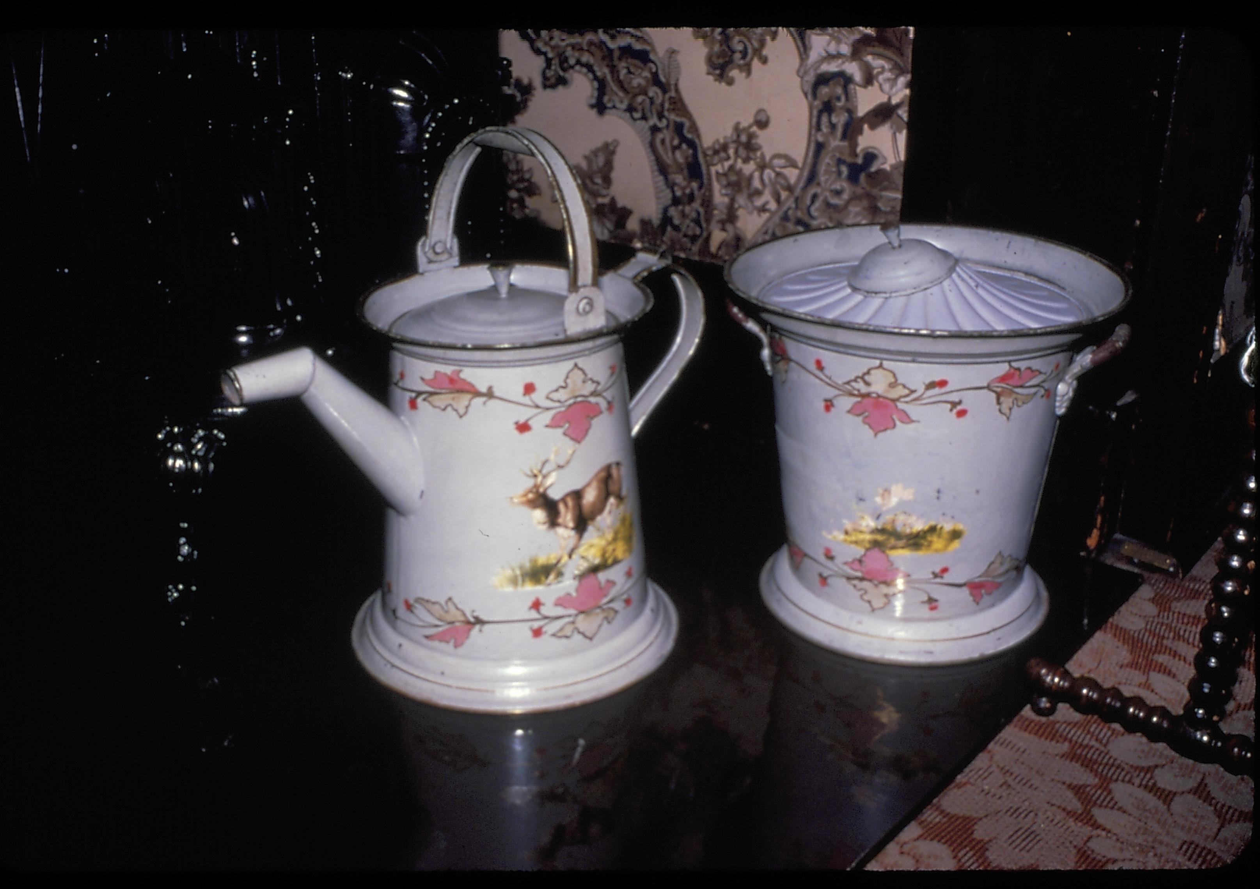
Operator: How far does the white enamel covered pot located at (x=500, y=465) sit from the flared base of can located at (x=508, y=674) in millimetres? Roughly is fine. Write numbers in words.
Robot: one hundred fifty-nine millimetres
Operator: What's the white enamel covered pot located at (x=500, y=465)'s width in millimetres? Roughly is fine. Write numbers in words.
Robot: two hundred eighty-one millimetres
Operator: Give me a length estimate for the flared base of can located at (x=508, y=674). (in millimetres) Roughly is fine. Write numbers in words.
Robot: two hundred eighteen millimetres
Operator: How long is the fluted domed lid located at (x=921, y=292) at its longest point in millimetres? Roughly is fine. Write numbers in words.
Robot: two hundred fifty millimetres
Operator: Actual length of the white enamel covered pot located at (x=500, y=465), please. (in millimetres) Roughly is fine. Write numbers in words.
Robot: four hundred five millimetres
